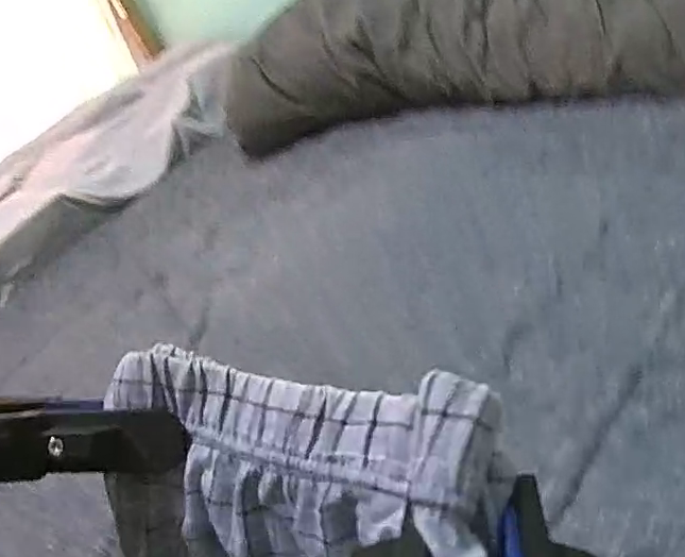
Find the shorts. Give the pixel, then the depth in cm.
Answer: (x=302, y=450), 15 centimetres
